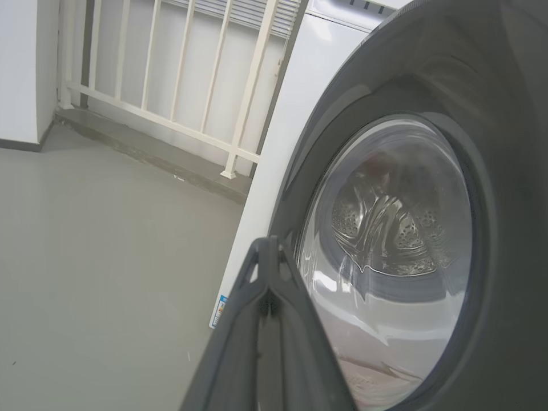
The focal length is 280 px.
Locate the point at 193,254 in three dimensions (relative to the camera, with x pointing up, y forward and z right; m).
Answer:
(-0.167, 0.930, -0.272)

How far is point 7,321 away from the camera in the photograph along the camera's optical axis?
1.697 feet

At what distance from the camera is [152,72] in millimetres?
1305

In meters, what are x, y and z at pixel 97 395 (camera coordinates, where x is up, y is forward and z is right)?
(-0.353, 0.477, -0.328)

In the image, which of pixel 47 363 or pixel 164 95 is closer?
pixel 47 363

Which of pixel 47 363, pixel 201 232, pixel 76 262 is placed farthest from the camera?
pixel 201 232

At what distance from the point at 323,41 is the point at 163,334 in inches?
26.87

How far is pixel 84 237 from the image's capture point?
80.2 centimetres

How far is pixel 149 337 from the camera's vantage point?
0.619 meters

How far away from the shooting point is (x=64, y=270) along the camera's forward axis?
677 millimetres

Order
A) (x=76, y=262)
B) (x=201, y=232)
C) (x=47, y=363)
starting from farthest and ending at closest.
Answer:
(x=201, y=232) → (x=76, y=262) → (x=47, y=363)

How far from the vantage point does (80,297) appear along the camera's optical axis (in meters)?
0.634

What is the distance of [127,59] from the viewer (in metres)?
1.299

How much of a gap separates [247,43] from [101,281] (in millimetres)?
1065

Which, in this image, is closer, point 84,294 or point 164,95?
point 84,294

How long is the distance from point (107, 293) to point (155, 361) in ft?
0.735

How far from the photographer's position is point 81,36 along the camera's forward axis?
1.263m

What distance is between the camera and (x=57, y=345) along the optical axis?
521 mm

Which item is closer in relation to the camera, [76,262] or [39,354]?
[39,354]

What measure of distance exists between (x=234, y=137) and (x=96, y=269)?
804 mm

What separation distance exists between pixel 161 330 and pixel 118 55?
1.273 m

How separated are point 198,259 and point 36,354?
19.18 inches

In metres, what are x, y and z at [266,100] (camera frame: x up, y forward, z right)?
(0.467, 1.246, -0.033)
